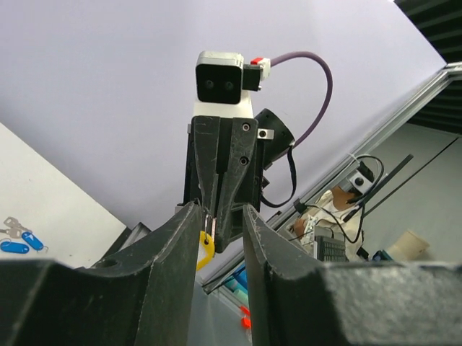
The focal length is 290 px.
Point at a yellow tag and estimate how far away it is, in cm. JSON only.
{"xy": [206, 254], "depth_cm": 17.5}
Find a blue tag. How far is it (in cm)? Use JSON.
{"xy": [29, 238], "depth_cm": 56.8}
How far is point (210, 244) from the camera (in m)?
0.176
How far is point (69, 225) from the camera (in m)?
0.671
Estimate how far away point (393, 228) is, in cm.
313.3
